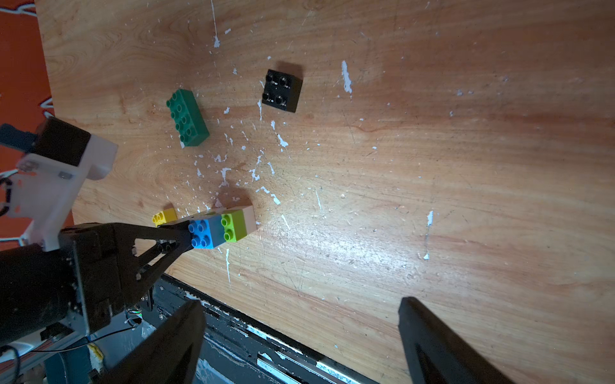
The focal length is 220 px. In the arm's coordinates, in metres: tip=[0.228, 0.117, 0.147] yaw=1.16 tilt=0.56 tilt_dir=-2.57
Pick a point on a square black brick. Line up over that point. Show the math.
Square black brick: pixel (282, 85)
Going straight down, the gripper lands at: (366, 221)
Gap right in the picture ≈ -0.080 m
Gap up in the picture ≈ 0.122 m
Picture right, in the arm's axes = (cos(yaw), sin(yaw)) = (cos(1.16), sin(1.16)) = (0.399, 0.917)
Picture up, in the arm's axes = (-sin(yaw), cos(yaw)) = (-0.917, 0.399)
Move = gap right × picture right + gap up × picture up = -0.080 × (0.399, 0.917) + 0.122 × (-0.917, 0.399) = (-0.144, -0.025) m
New position = tip + move = (0.228, 0.117) + (-0.144, -0.025) = (0.084, 0.092) m
Distance to move = √((-0.144)² + (-0.025)²) = 0.146 m
Lined up to begin with (within 0.02 m)? 0.146 ≥ 0.02, so no
